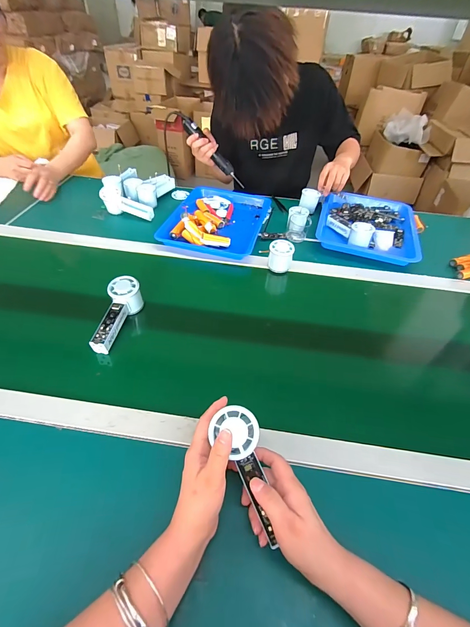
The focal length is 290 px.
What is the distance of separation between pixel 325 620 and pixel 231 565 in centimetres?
10.6

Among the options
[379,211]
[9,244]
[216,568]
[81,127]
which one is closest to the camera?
[216,568]

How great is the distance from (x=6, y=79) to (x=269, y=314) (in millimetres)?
1213

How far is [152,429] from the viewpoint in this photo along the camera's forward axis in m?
0.42

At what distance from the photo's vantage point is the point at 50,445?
399mm

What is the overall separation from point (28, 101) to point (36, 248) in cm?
53.9

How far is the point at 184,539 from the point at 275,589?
12.1 centimetres

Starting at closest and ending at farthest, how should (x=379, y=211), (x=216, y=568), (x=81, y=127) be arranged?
(x=216, y=568), (x=379, y=211), (x=81, y=127)

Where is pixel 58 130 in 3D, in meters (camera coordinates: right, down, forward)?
(-0.666, -0.688, 1.095)

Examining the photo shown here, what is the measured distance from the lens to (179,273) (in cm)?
125.4

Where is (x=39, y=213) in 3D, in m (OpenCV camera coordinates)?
(-0.599, -0.306, 0.892)

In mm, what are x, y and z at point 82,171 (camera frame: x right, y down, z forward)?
(-607, -562, 1152)

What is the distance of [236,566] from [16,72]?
1503 mm

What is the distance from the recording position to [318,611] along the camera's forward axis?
0.30 metres

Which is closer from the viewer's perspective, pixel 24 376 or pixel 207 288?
pixel 24 376

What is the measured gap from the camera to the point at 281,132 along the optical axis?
1035mm

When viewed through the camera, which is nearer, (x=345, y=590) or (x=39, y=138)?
(x=345, y=590)

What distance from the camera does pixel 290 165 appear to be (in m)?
1.12

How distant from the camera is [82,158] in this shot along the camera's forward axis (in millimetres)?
1071

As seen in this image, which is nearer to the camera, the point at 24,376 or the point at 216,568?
the point at 216,568

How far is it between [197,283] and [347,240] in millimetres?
653

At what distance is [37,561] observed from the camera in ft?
1.14

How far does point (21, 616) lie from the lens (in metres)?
0.32
